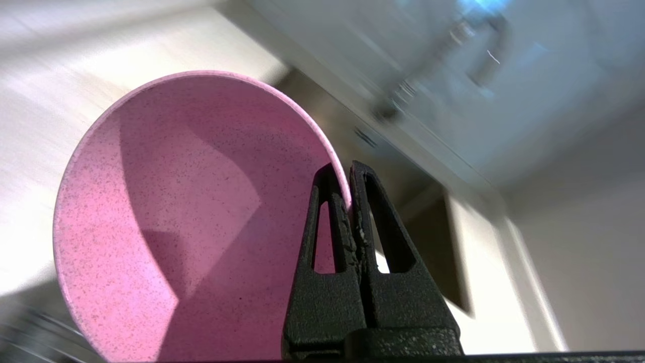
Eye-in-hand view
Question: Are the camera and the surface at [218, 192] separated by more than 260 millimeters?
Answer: no

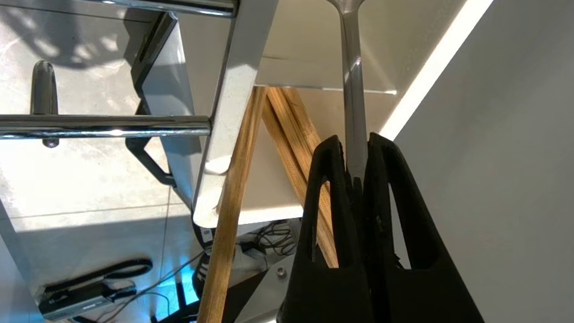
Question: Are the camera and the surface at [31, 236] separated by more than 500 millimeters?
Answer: yes

